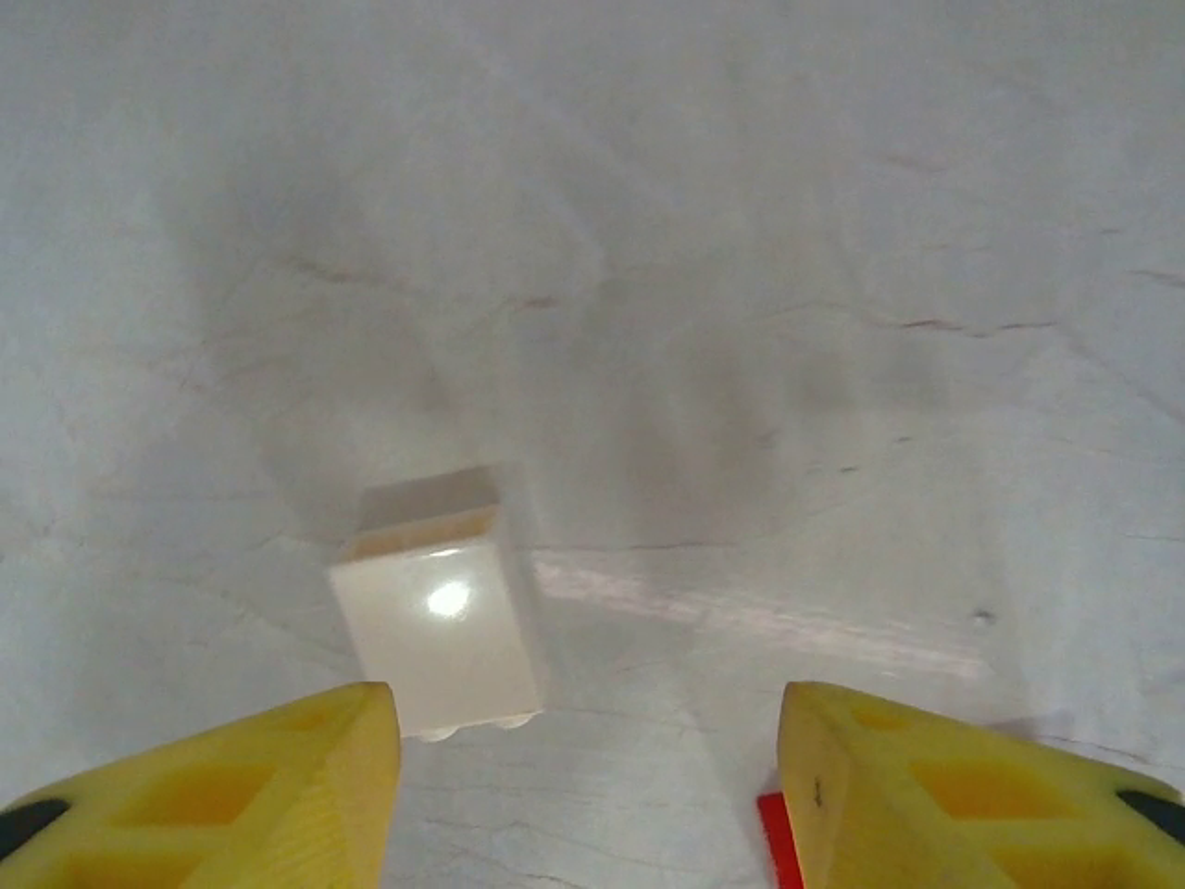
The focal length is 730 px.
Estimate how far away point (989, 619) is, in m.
0.150
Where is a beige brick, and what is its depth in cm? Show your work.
Position in the image: (441, 630)
Opposite edges: (408, 483), (461, 729)
Size in the image = √((461 - 408)² + (729 - 483)²) = 252 px
True size ≈ 4.9 cm
Distance = focal length × true size / size in the image = 730 × 4.9 / 252 = 14.2 cm
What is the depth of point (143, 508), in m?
0.144
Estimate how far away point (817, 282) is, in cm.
13.0
